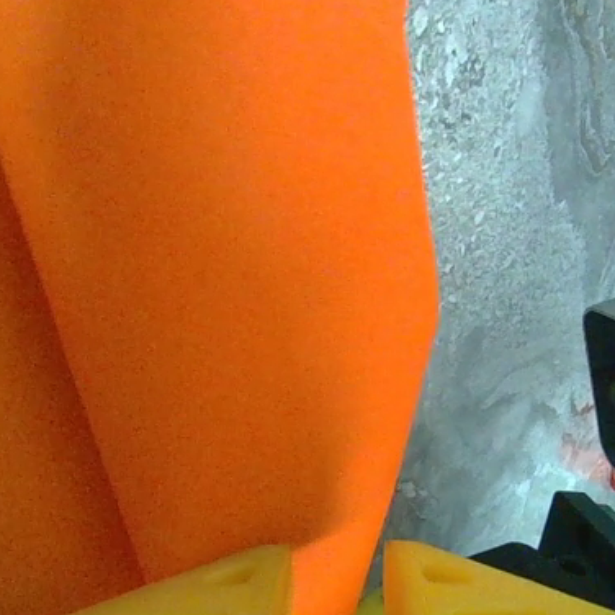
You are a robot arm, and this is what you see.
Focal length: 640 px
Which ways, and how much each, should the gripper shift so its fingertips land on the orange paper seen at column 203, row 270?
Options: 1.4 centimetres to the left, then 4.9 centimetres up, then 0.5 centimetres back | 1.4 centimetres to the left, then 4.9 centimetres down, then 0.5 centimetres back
1.4 centimetres to the left, then 4.9 centimetres up, then 0.5 centimetres back
